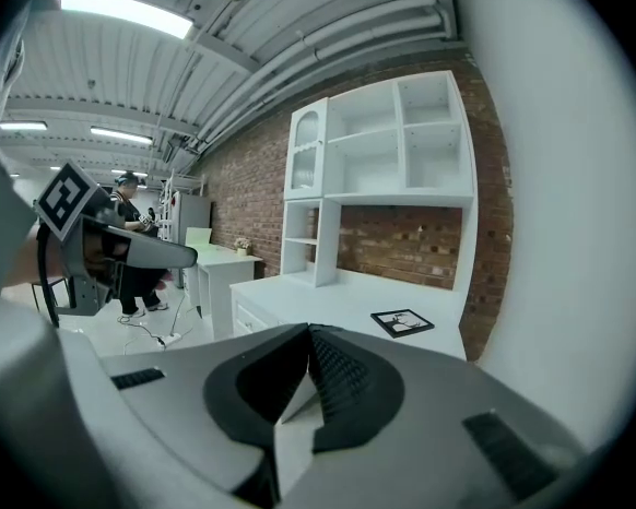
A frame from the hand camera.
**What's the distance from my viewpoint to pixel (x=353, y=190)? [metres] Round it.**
1.0

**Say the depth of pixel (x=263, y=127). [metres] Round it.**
1.6

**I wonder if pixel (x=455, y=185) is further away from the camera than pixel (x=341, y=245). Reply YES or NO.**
NO

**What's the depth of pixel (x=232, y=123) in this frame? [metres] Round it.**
1.7

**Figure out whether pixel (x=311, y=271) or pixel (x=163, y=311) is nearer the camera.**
pixel (x=311, y=271)

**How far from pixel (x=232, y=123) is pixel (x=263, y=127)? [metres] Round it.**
0.6

